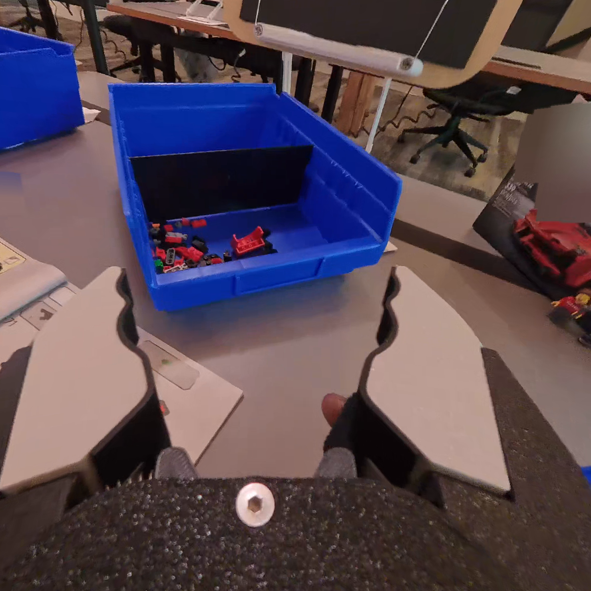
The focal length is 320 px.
What's the depth of the blue bin seen at (347, 252) in this frame (m)? Around 0.280m.
Does the gap between the lens and the spot at (402, 555) exceed 0.02m? (Y/N) Y
Order the booklet seen at (11, 307) and the spot at (402, 144) by distance to the camera: which is closest? The booklet seen at (11, 307), by the look of it.
What depth would a depth sensor at the camera report for the spot at (128, 584) (m)? 0.042m, roughly.
What's the depth of the spot at (97, 115) in this frame (m)? Around 0.514m.
Out of the spot at (380, 70) and the spot at (37, 496), which is closer in? The spot at (37, 496) is the nearer one.
